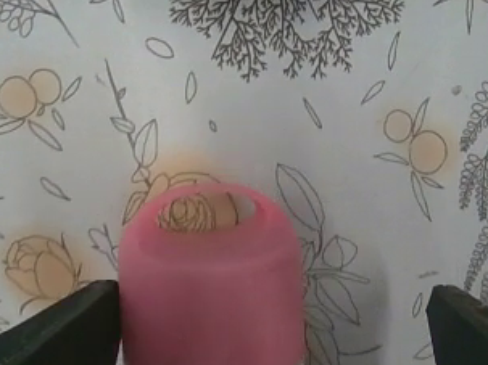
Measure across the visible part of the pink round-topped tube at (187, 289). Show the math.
Real size ≈ 3.9 cm
Endpoints: (121, 293), (300, 283)
Size in the image = √((300 − 121)² + (293 − 283)²) = 179 px
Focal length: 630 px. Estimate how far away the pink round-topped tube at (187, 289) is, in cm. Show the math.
Depth = focal length × real size ÷ size in the image = 630 × 3.9 ÷ 179 = 13.7 cm
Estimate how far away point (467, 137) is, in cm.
17.1
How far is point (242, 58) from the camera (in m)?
0.161
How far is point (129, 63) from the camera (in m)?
0.158
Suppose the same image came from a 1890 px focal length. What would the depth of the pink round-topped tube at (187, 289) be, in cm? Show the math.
Depth = focal length × real size ÷ size in the image = 1890 × 3.9 ÷ 179 = 41.2 cm
